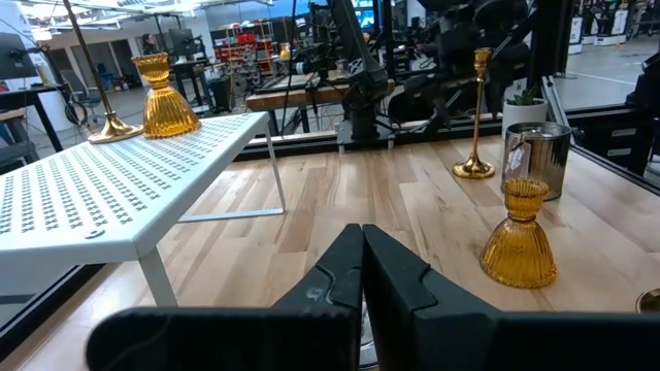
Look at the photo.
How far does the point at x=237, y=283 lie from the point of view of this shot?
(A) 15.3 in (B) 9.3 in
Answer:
A
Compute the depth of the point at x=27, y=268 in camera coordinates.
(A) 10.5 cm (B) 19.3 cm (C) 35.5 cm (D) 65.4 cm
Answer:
B
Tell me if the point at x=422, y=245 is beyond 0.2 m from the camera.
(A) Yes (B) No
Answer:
A
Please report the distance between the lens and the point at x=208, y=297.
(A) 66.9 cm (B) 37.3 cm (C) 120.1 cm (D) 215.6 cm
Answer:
B
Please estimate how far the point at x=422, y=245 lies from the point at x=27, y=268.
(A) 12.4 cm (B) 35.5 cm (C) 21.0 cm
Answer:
B
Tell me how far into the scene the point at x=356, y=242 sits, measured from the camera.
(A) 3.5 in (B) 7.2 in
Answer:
A
